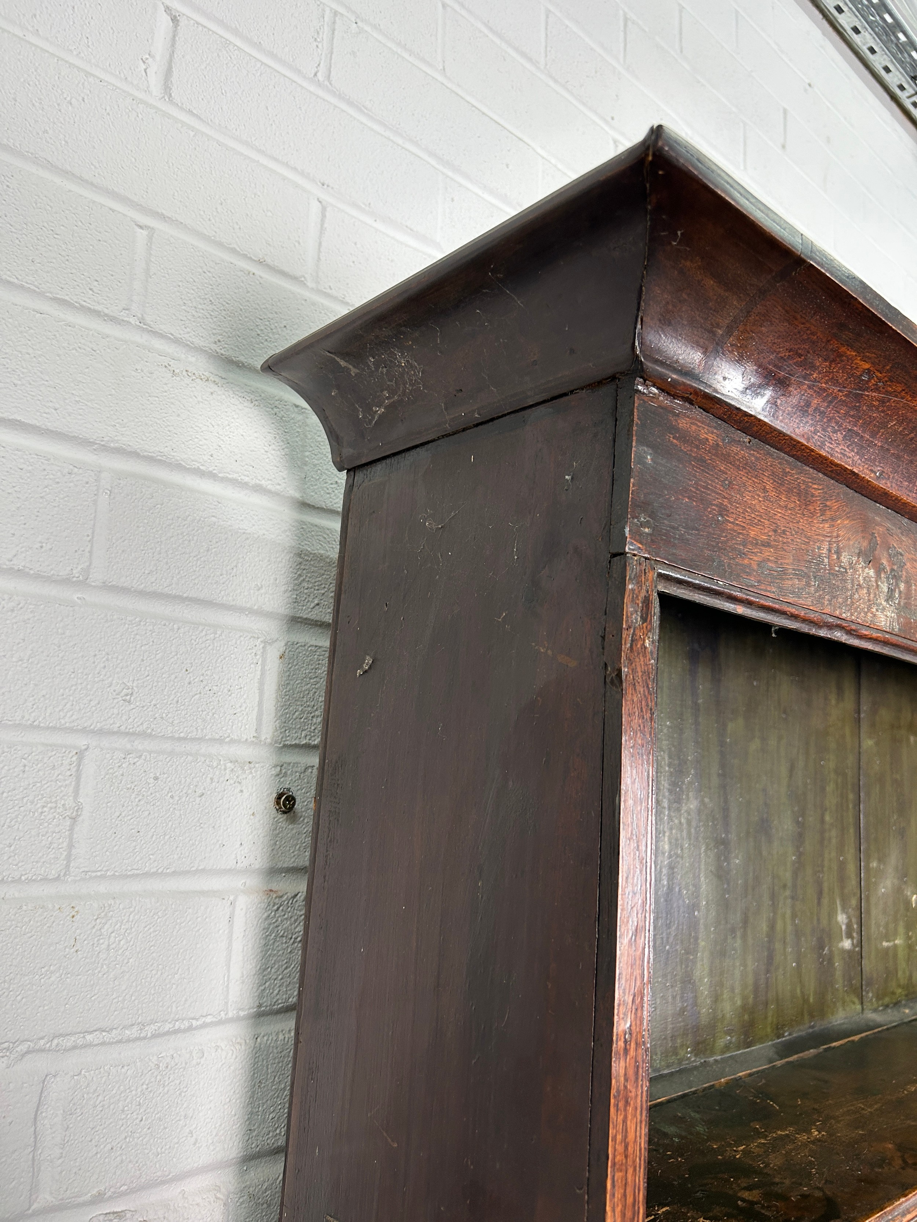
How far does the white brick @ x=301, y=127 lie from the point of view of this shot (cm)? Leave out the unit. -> 74.1
